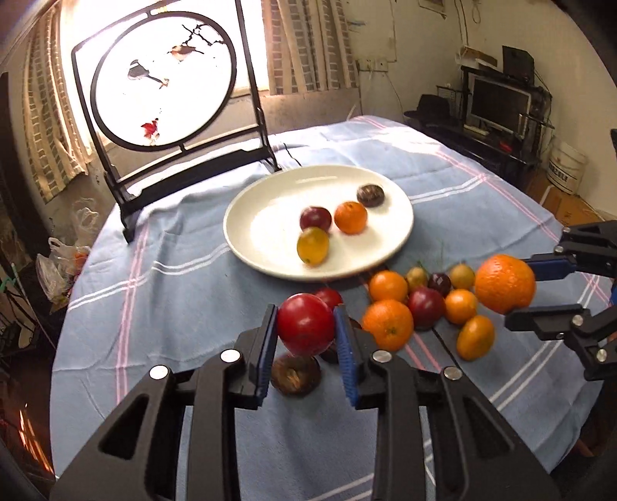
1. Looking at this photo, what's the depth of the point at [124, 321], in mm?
Approximately 241 millimeters.
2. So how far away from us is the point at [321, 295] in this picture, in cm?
The depth is 22.0 centimeters.
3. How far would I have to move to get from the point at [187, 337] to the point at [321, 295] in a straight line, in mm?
Approximately 150 millimeters.
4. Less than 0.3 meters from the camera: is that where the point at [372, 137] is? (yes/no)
No.
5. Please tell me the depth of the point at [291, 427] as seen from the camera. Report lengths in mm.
Looks like 151 millimeters.
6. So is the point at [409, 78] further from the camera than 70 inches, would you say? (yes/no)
No.
